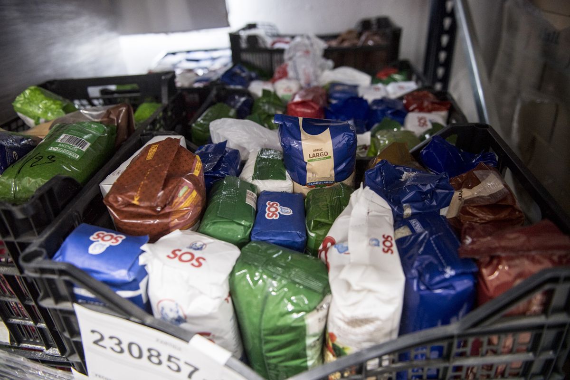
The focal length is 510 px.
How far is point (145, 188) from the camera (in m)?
0.592
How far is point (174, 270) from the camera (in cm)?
54.5
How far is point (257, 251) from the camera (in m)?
0.586
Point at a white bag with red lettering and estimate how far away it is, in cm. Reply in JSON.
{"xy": [363, 276], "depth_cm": 52.5}
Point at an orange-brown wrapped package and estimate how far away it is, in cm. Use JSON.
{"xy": [158, 192], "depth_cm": 59.0}
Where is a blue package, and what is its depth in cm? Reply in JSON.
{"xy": [108, 262], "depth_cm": 53.9}
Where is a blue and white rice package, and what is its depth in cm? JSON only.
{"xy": [194, 285], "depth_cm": 54.2}
